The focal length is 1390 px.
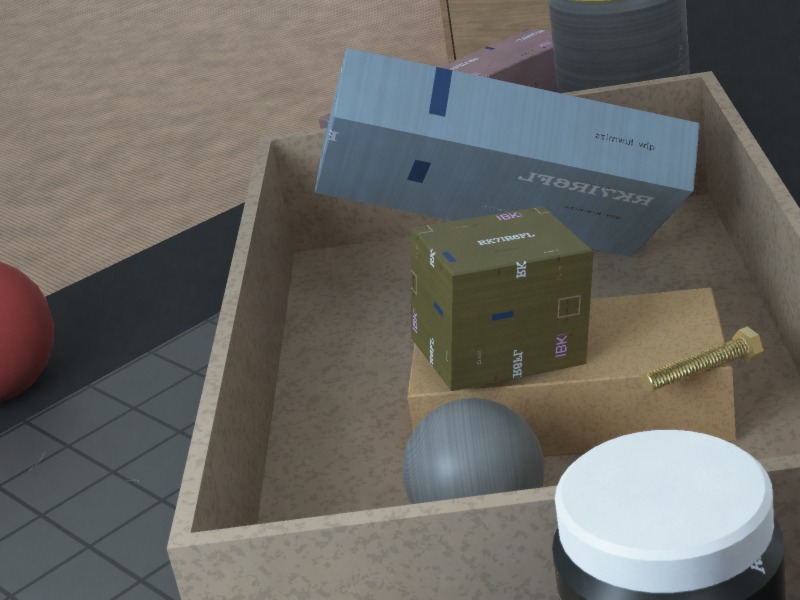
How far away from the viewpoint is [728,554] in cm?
37.6

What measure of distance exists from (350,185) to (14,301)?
180 millimetres

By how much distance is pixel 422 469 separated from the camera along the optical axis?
0.537m

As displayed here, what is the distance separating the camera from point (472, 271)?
55.4cm

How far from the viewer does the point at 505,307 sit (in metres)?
0.567

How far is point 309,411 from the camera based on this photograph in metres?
0.668

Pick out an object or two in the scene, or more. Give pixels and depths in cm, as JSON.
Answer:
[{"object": "jar", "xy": [667, 522], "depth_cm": 38.4}, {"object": "ball", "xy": [471, 453], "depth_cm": 53.0}]

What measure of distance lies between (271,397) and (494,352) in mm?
145

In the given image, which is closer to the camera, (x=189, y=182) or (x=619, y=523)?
(x=619, y=523)

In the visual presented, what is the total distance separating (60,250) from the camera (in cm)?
242.2

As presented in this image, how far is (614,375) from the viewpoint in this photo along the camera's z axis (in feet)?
1.918

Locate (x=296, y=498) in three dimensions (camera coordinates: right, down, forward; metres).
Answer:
(-0.045, 0.086, 0.606)

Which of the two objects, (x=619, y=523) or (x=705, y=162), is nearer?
(x=619, y=523)

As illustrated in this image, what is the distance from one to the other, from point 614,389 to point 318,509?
136 mm

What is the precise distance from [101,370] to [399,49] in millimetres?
2468

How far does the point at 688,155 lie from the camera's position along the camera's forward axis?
675mm

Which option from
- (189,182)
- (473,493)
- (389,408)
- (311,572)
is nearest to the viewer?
(311,572)

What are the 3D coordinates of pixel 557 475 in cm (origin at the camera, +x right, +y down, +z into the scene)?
(6.7, 7.5, 59.2)
